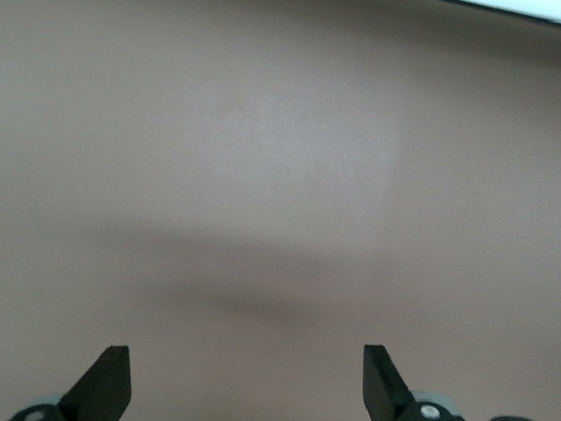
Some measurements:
point column 469, row 284 distance from viewpoint: 0.554 m
point column 534, row 408 depth: 0.571 m
point column 134, row 211 distance from lens: 0.525 m
point column 240, row 312 camera distance: 0.541 m
point column 413, row 382 camera distance: 0.559 m
sensor-to-point column 160, row 70 distance: 0.514 m
